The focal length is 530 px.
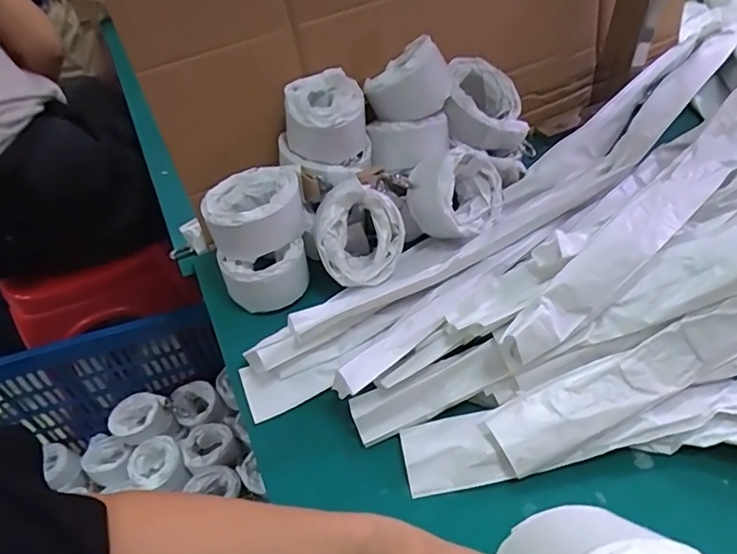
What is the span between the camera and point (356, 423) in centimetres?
43.5

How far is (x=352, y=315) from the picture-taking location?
478mm

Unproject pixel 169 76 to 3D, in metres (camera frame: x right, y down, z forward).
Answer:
(-0.205, -0.206, 0.545)

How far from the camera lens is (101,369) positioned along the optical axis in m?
1.029

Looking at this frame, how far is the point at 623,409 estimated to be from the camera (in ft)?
1.329

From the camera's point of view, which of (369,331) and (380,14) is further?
(380,14)

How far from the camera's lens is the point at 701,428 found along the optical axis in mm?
407

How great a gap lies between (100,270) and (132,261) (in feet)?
0.198

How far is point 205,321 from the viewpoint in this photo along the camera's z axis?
1017 mm

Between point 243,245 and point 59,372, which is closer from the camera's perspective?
point 243,245

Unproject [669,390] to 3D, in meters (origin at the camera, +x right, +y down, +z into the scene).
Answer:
(0.231, 0.087, 0.411)

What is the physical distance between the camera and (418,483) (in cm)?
41.2

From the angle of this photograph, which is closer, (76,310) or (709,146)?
(709,146)

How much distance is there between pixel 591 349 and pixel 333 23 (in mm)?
425

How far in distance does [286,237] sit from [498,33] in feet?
1.433

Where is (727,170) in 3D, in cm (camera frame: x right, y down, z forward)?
(34.3, -10.1, 51.3)

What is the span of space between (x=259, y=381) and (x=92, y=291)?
26.52 inches

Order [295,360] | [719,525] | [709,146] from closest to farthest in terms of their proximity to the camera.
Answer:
[719,525] → [295,360] → [709,146]

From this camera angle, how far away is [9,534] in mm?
225

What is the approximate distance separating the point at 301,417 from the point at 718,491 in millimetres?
325

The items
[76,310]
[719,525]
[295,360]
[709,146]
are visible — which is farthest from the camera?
[76,310]

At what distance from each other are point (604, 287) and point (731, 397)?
0.426 feet

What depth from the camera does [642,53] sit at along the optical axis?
0.691 meters
